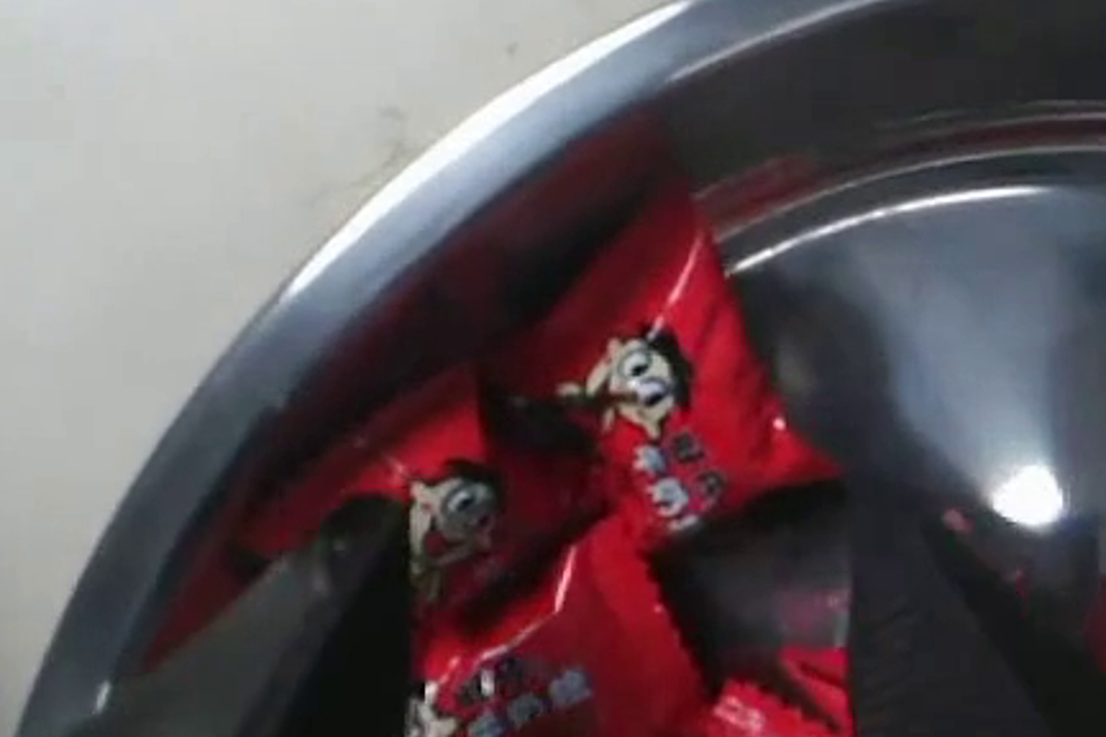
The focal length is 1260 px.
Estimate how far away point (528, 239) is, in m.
0.13
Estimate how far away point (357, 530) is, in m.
0.10
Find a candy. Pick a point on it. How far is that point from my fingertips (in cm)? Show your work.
Where the fingertips would meet: at (639, 585), depth ≈ 12.0 cm
Candy: at (643, 356), depth ≈ 14.0 cm
Forward = object depth − fingertip depth = 14.0 − 12.0 = 2.0 cm
Right of the fingertips ≈ 0.0 cm
Down from the fingertips ≈ -2.0 cm
Straight-line distance = √(forward² + right² + down²) = √(2.0² + 0.0² + (-2.0)²) = 2.8 cm
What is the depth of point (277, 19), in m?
0.16
